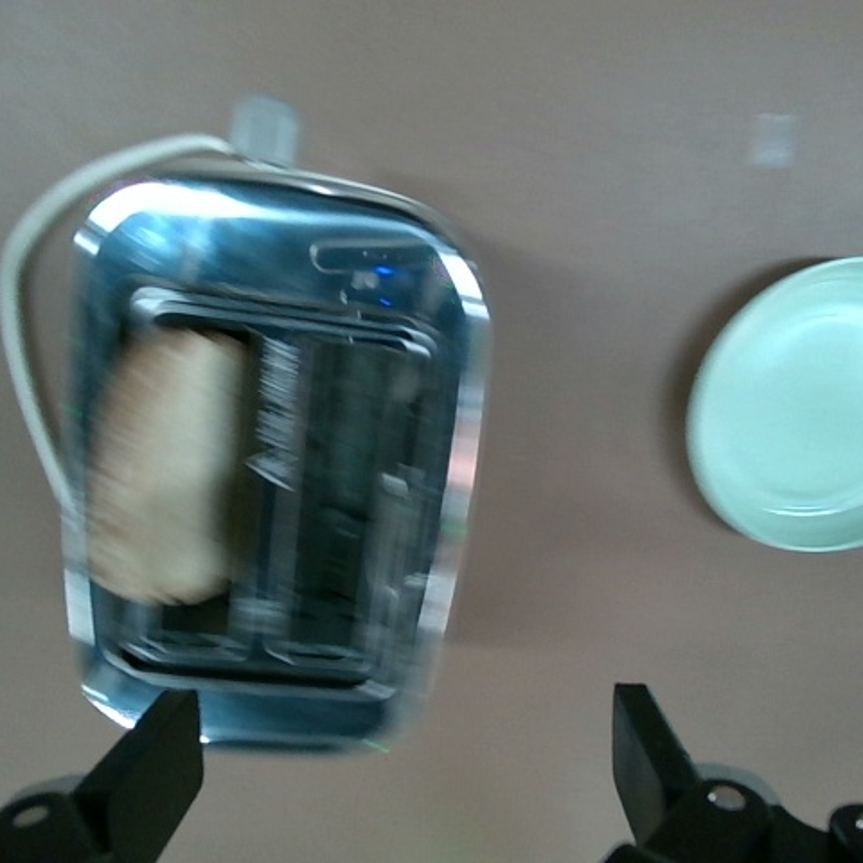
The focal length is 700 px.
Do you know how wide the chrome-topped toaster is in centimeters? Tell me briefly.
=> Around 15.9 cm across.
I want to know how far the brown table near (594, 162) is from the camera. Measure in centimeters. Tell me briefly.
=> Looks like 41.8 cm.
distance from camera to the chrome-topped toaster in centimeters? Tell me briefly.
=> I'd estimate 27.5 cm.
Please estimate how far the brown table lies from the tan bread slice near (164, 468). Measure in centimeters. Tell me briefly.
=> Close to 31.0 cm.
